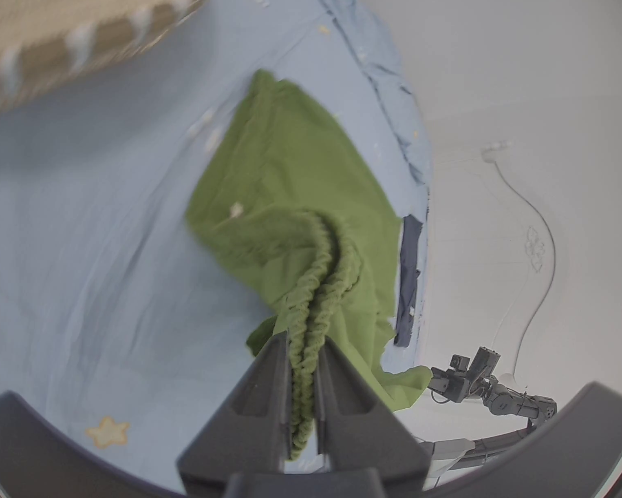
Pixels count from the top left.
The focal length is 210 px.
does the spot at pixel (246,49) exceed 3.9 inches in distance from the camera Yes
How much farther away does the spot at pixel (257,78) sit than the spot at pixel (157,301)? 1.3 inches
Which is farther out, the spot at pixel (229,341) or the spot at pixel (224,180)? The spot at pixel (229,341)
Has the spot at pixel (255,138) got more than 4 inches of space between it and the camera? Yes
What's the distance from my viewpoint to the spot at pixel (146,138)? 4.3 inches
